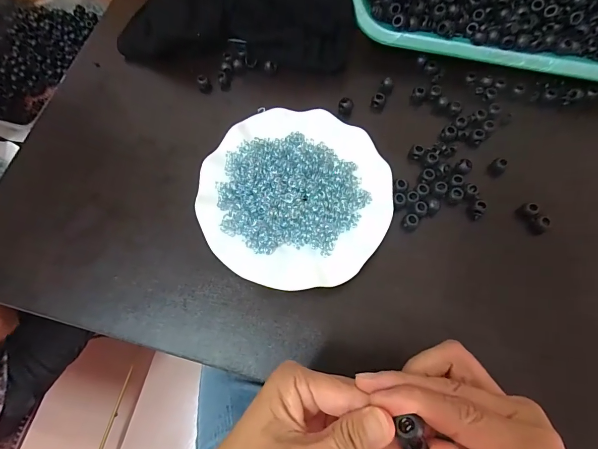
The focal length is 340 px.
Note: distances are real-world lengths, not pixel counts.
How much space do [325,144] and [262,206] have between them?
96 millimetres

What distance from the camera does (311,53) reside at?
0.394 meters

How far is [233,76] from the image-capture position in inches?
16.03

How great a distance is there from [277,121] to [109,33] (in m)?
0.266

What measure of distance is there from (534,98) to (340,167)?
0.767 feet

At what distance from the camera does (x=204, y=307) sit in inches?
12.50

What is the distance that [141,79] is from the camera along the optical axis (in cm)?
40.6

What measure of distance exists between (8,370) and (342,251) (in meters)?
0.628

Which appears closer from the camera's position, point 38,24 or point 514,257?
point 514,257

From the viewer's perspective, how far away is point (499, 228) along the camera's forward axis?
1.141ft

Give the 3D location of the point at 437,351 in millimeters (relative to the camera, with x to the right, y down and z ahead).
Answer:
(87, 80, 213)

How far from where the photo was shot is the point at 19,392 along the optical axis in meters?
0.595

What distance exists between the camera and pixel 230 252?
31.3 centimetres

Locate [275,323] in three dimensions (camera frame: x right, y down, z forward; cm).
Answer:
(-2.1, 9.1, 31.1)

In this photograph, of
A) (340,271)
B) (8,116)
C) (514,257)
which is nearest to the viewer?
(340,271)

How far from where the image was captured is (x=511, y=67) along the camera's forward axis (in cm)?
37.4

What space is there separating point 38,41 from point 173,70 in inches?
18.69

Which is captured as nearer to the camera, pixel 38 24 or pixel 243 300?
pixel 243 300

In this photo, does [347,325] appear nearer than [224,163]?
Yes

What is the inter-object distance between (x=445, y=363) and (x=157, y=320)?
0.248m

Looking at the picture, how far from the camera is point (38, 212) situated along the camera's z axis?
35.0 centimetres

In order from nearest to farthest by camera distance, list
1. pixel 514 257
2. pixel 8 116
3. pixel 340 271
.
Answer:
pixel 340 271 < pixel 514 257 < pixel 8 116

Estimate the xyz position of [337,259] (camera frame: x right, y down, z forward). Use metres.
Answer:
(0.036, 0.032, 0.313)
